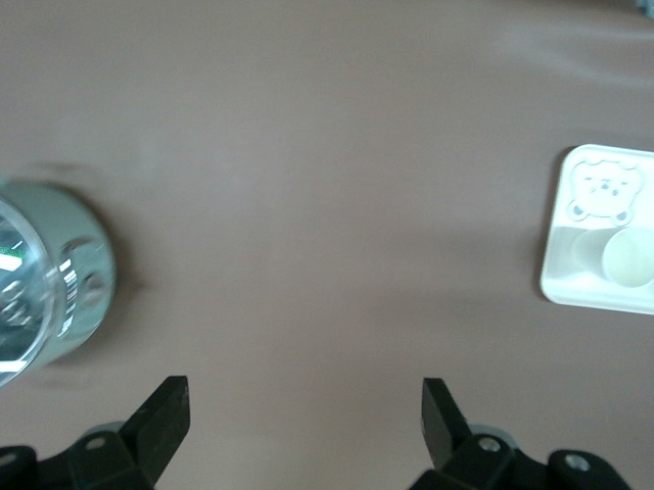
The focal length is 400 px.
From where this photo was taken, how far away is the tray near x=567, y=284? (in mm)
Approx. 549 mm.
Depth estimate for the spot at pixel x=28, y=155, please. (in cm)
Approx. 53.9 cm.
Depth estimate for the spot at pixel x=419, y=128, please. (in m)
Approx. 0.535 m.
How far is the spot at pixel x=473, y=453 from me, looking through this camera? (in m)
Approx. 0.104 m.
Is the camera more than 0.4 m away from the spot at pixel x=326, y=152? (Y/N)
Y.
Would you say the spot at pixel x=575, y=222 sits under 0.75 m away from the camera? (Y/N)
Y.
